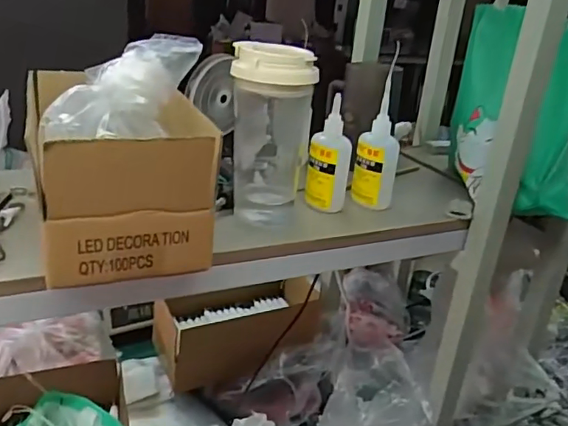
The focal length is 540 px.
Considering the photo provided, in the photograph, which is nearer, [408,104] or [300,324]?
[300,324]

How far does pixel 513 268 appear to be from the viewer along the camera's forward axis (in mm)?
890

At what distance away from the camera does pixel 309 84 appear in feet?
1.82

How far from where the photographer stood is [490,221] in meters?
0.66

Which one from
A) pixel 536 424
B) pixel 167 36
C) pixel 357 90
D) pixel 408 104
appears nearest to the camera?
pixel 167 36

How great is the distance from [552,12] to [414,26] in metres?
0.49

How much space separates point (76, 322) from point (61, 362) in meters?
0.09

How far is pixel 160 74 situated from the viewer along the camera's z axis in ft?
1.78

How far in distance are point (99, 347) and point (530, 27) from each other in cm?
76.3

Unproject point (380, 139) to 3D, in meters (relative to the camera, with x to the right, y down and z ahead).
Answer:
(0.118, -0.090, 0.664)

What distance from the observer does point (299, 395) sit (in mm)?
894

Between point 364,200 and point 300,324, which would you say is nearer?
point 364,200

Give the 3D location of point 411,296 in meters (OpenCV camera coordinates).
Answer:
(0.291, 0.191, 1.240)

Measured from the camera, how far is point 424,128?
1.04 metres

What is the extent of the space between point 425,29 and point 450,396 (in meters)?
0.66

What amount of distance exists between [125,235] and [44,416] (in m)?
0.29

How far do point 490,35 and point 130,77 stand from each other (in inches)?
20.00

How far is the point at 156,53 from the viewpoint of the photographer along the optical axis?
53.5 centimetres

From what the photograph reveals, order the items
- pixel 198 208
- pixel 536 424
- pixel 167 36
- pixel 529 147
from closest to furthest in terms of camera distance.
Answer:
1. pixel 198 208
2. pixel 167 36
3. pixel 529 147
4. pixel 536 424

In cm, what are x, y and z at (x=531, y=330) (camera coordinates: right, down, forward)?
(38.5, 18.3, 84.4)

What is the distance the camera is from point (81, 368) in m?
0.79

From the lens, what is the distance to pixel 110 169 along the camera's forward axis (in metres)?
0.42

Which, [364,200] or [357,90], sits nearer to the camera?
[364,200]
